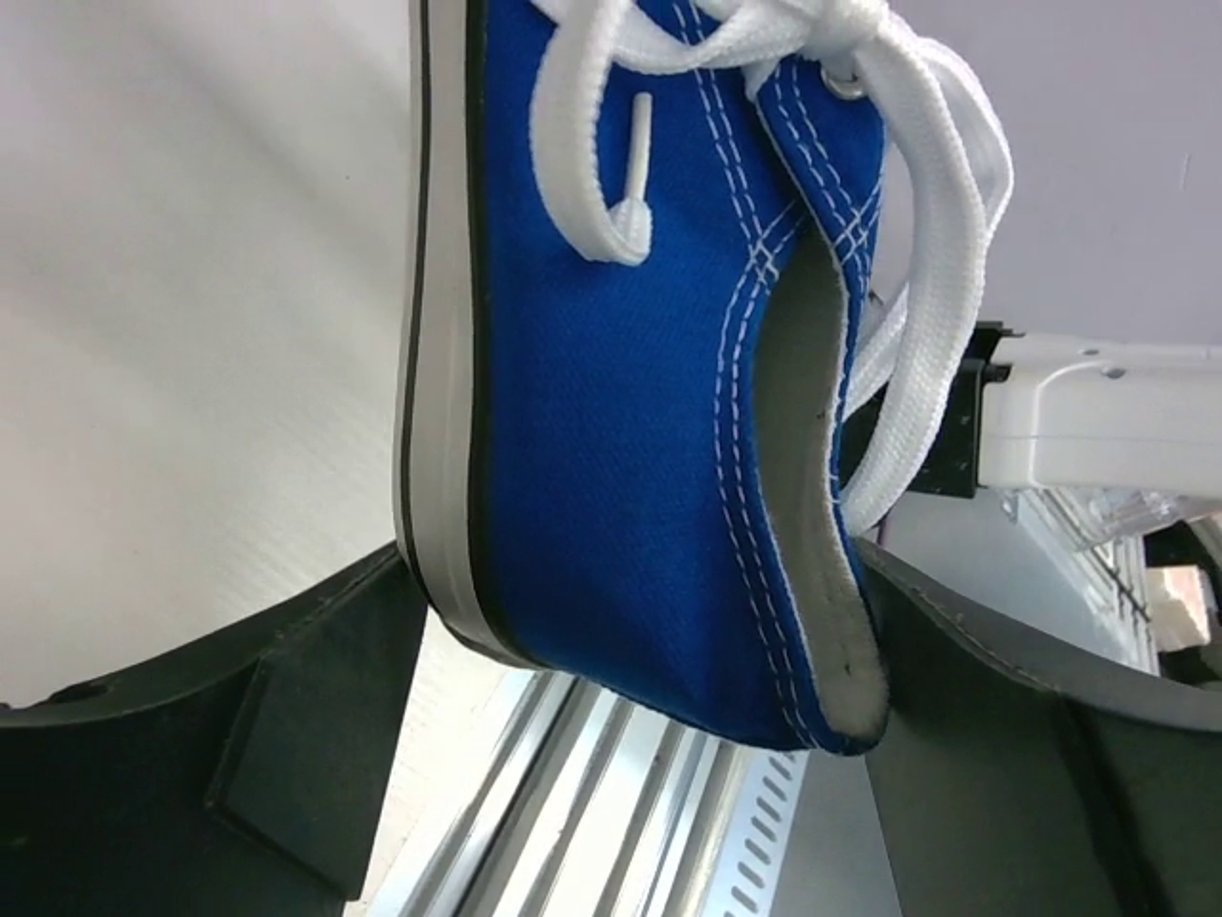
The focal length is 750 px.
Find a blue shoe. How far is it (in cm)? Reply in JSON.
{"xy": [625, 511], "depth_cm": 10.4}
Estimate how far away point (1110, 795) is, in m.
0.06
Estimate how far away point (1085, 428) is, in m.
0.30
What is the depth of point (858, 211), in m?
0.11
